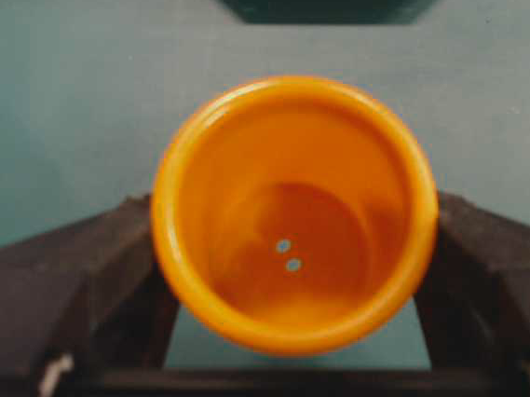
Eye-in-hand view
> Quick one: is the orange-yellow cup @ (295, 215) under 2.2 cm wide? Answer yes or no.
no
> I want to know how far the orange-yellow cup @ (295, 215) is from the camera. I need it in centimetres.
15.6 cm or so.
